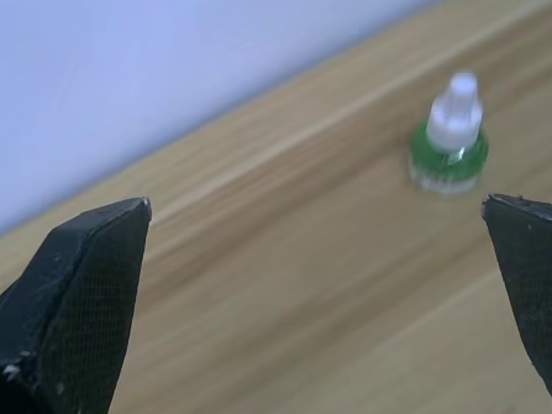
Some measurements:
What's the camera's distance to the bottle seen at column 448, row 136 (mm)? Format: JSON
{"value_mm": 261}
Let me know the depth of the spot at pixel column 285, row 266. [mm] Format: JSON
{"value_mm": 287}
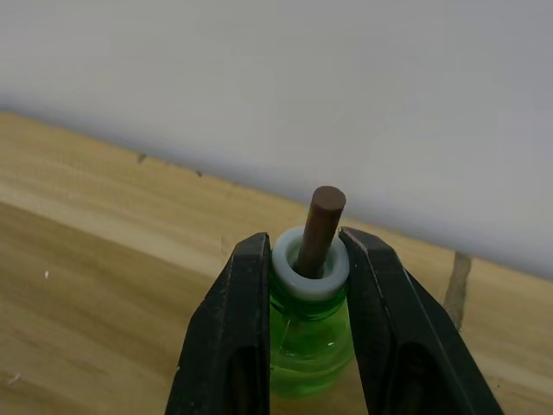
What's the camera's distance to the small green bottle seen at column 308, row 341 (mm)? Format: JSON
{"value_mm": 94}
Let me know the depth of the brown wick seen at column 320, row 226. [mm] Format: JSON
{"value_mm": 76}
